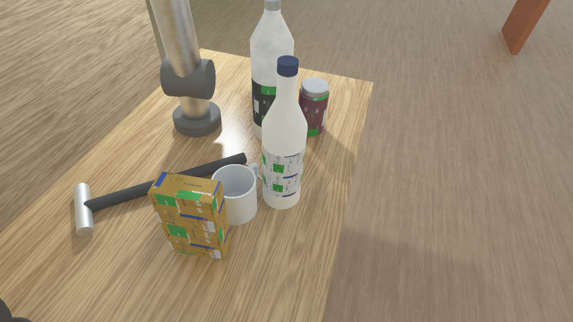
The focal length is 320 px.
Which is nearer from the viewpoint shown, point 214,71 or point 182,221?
point 182,221

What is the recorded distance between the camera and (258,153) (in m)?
0.736

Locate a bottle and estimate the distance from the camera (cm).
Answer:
(265,58), 61.0 cm

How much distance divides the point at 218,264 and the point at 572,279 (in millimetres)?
1403

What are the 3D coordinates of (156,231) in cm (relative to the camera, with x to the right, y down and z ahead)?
(-24.0, 13.0, 58.4)

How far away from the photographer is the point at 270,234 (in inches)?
23.25

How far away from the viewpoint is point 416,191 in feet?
4.852

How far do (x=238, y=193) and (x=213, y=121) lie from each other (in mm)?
212

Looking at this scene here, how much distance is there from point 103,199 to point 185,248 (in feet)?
0.647

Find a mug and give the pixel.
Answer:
(238, 186)

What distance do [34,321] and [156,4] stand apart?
1.765 feet

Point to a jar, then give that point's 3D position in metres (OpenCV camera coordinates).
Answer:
(314, 103), at (0.062, -0.128, 0.706)

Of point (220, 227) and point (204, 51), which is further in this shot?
point (204, 51)

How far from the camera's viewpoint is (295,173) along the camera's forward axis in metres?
0.562

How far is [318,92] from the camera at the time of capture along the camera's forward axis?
69.0 cm

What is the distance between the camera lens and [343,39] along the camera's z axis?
8.330ft

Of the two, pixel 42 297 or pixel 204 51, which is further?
pixel 204 51

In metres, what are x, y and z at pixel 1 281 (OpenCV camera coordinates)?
(-0.458, 0.194, 0.510)

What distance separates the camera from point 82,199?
0.596 metres

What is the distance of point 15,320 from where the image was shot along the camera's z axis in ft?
1.443
